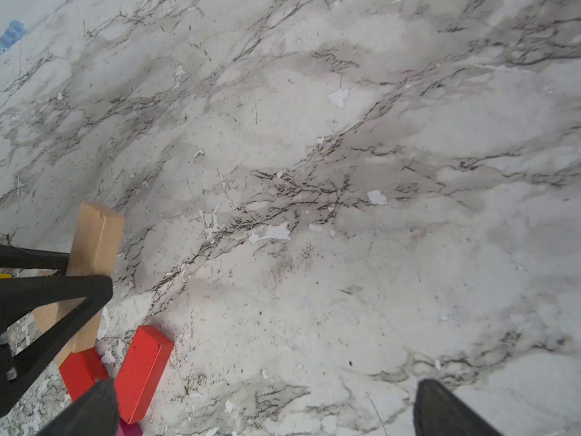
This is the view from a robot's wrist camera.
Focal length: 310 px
Right now, the magenta cube is 19 cm from the gripper tips.
The red block at 147,356 is located 17 cm from the end effector's fingertips.
